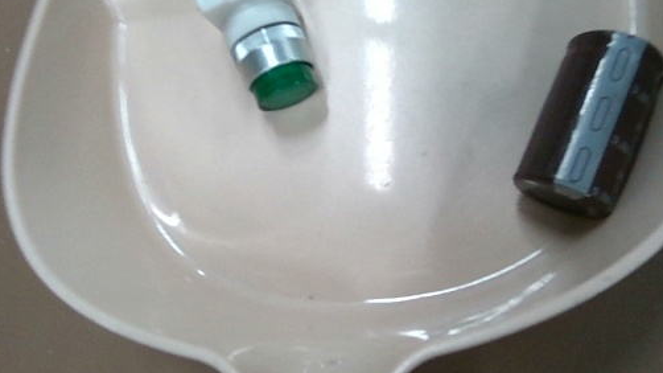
### Judging by the image, how wide do you think the small black cylinder is in mm?
32

### Guess the length of the small black cylinder. In mm, please.
60

### Need depth of the small black cylinder from the camera. In mm, please.
160

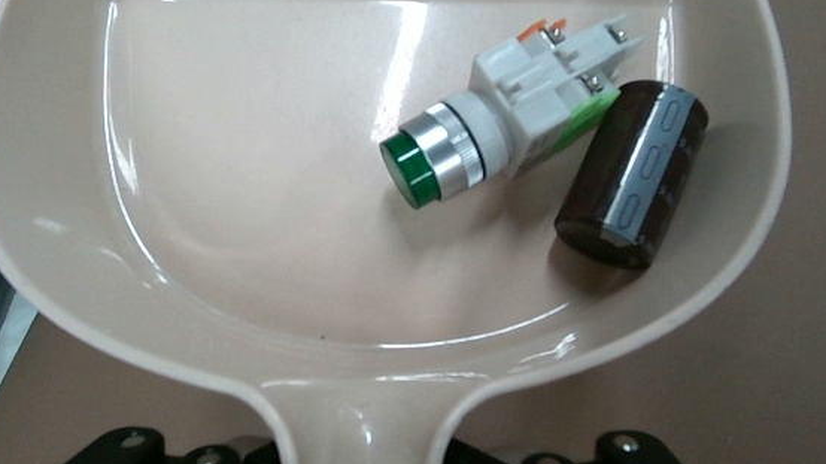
### Need depth of the handle from the camera. In mm, please.
120

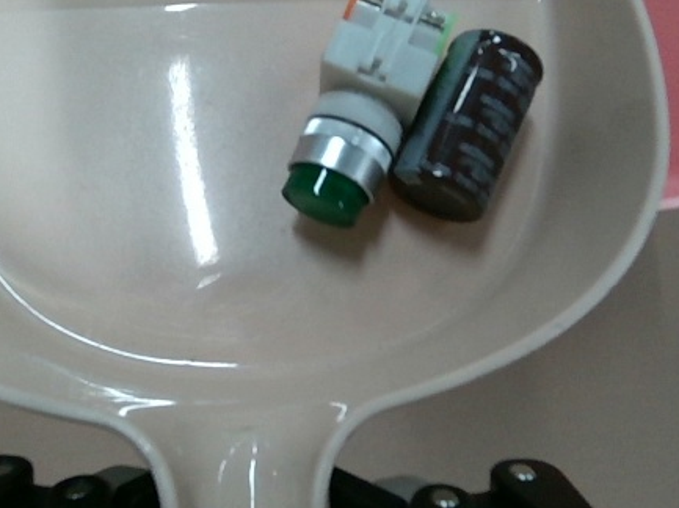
### Need depth of the small black cylinder from the camera. In mm, please.
166

